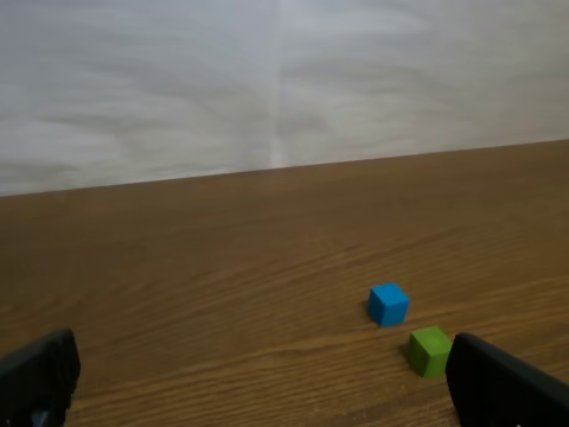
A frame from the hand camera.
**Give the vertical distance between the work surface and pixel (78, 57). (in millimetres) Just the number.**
190

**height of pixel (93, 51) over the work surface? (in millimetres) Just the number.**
197

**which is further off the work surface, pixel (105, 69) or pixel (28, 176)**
pixel (105, 69)

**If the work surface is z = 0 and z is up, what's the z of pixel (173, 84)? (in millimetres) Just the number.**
151

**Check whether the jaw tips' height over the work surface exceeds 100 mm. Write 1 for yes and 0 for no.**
1

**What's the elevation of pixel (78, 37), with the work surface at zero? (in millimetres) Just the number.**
216

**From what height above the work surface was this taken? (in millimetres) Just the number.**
262

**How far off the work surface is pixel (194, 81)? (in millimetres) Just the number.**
154

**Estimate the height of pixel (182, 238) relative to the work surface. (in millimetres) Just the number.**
0

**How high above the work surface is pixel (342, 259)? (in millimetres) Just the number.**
0

